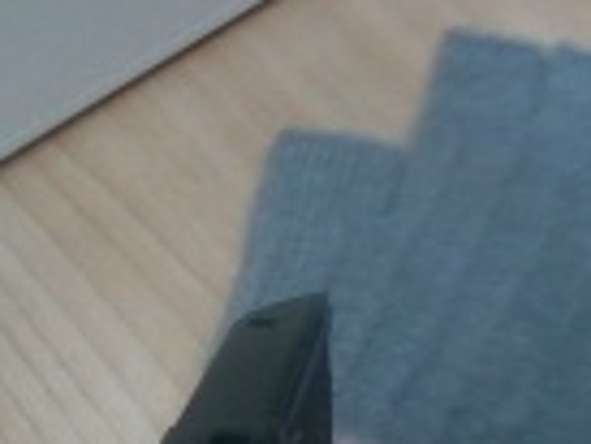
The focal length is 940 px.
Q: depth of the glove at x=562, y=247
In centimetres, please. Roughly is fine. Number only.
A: 18
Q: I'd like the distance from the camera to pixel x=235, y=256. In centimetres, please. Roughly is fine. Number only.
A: 20
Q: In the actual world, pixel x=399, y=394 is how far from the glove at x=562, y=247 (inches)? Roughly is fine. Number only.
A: 2
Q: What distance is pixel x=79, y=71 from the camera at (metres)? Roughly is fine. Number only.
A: 0.21
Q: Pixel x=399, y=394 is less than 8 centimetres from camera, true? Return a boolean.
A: false
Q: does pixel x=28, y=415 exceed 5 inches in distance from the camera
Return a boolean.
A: true
